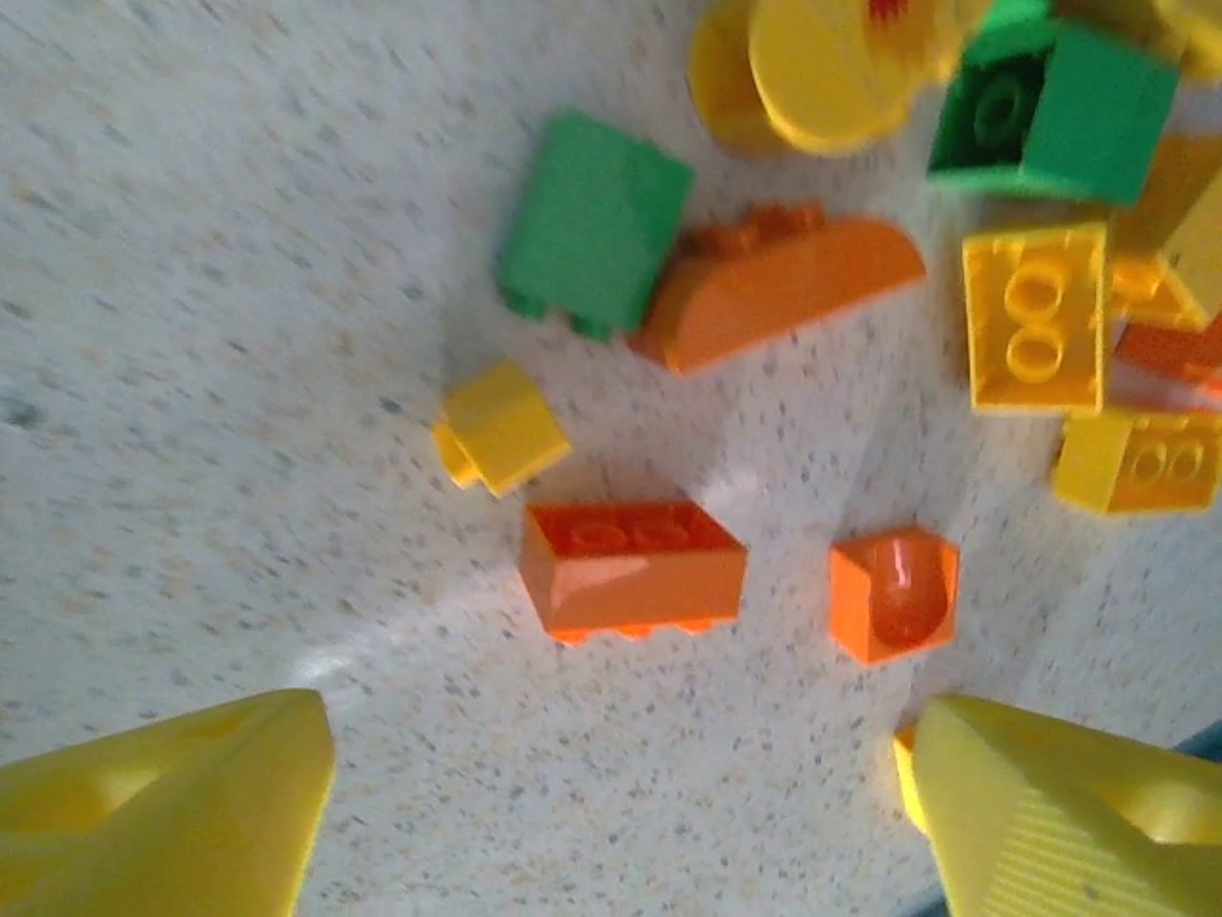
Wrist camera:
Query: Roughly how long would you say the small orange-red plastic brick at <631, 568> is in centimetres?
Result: 5
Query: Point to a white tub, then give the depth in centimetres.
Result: not in frame
